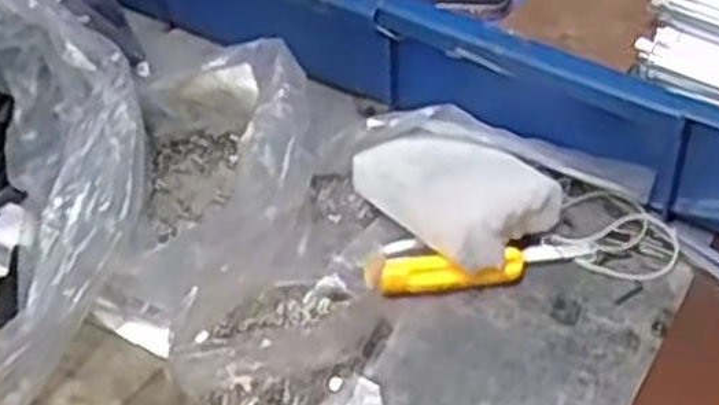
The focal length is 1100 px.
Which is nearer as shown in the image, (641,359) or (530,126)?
(641,359)

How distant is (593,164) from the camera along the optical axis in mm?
495

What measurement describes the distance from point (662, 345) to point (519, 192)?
0.296 feet

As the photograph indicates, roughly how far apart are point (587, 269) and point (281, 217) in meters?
0.136

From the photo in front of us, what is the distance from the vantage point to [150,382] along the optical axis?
17.73 inches

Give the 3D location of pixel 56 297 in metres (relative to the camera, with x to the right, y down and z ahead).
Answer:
(-0.114, 0.035, 0.442)

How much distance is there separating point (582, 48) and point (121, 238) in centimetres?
26.7

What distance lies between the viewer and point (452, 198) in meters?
0.489

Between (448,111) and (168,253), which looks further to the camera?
(448,111)

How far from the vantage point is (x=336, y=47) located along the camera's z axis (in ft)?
1.780

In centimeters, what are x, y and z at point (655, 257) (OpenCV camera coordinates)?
(13.3, 2.5, 48.8)

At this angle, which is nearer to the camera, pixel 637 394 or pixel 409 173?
pixel 637 394

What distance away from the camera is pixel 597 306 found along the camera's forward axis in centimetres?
47.3

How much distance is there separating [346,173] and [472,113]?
0.215 feet

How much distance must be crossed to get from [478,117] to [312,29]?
9.4 centimetres

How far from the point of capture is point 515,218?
1.571 feet

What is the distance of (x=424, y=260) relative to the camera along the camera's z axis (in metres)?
0.476

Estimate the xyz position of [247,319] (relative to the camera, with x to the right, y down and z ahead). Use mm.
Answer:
(-45, 47, 463)

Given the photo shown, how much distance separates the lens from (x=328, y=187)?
1.699ft

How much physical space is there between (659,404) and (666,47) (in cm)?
19.9

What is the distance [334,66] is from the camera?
56.1 cm
